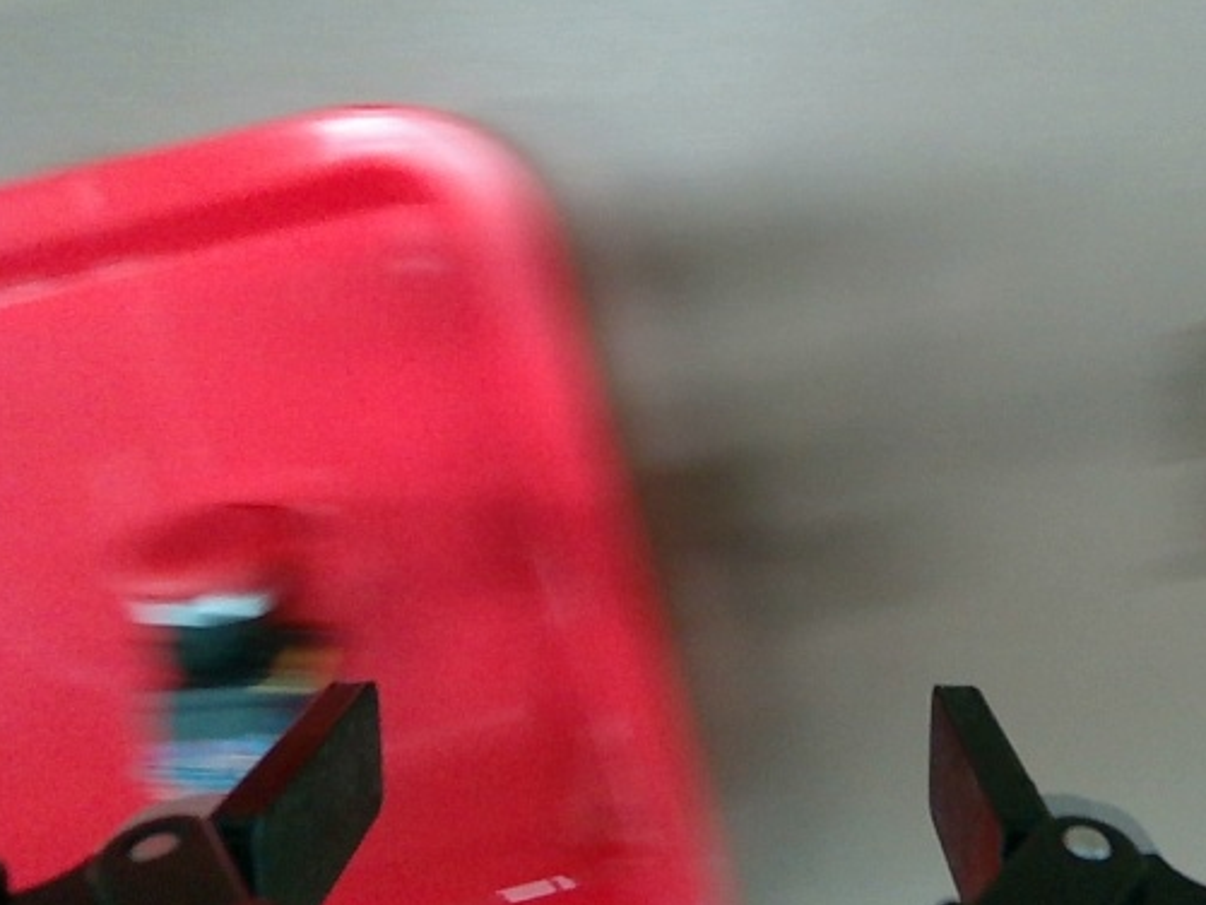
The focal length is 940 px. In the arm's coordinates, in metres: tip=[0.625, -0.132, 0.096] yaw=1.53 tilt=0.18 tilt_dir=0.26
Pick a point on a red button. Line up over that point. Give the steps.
Red button: pixel (217, 658)
Spot straight below the gripper: (661, 475)
Error right in the picture ~ -0.116 m
Error up in the picture ~ -0.034 m
Picture right, in the arm's axes = (cos(yaw), sin(yaw)) = (cos(1.53), sin(1.53)) = (0.041, 0.999)
Picture up, in the arm's axes = (-sin(yaw), cos(yaw)) = (-0.999, 0.041)
Move = error right * picture right + error up * picture up = -0.116 * (0.041, 0.999) + (-0.034) * (-0.999, 0.041) = (0.029, -0.117) m
Target = tip + move = (0.625, -0.132) + (0.029, -0.117) = (0.654, -0.249) m
Length of the move = sqrt(0.029**2 + (-0.117)**2) = 0.121 m
Lined up before the move (within 0.02 m)? 0.121 >= 0.02, so no
